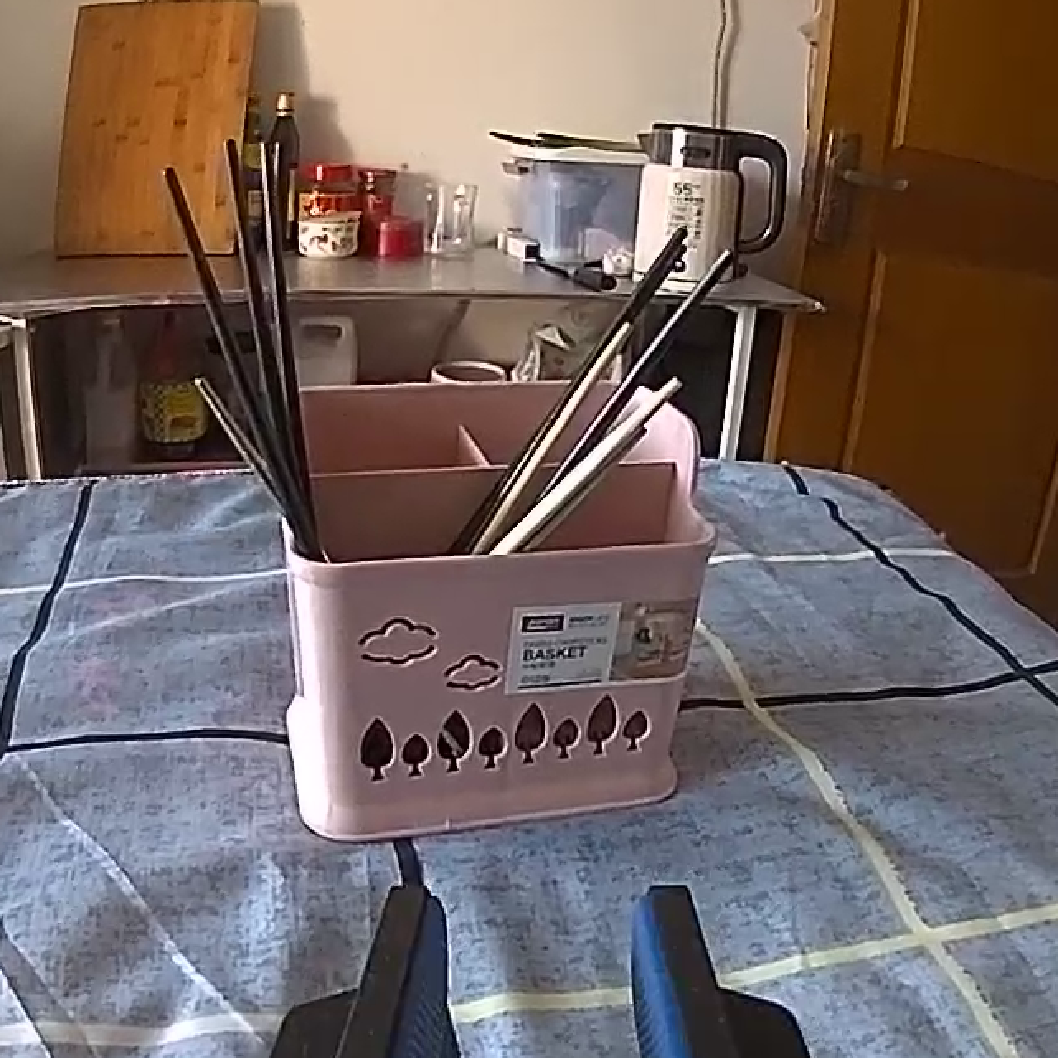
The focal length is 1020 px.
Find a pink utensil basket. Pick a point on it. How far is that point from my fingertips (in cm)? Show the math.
Where the fingertips would meet: at (545, 918), depth: about 13.1 cm
Pink utensil basket: at (462, 694), depth: about 35.0 cm
Ahead = object depth - fingertip depth = 35.0 - 13.1 = 21.9 cm
Right of the fingertips: about -2.9 cm
Down from the fingertips: about -2.1 cm
Straight-line distance = sqrt(ahead^2 + right^2 + down^2) = sqrt(21.9^2 + (-2.9)^2 + (-2.1)^2) = 22.2 cm
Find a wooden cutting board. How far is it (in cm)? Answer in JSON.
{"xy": [160, 68], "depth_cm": 134.6}
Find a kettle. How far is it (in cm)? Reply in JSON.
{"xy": [692, 164], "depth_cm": 126.6}
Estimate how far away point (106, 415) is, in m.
1.501
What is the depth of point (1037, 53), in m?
1.342
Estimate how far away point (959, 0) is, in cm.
127.4
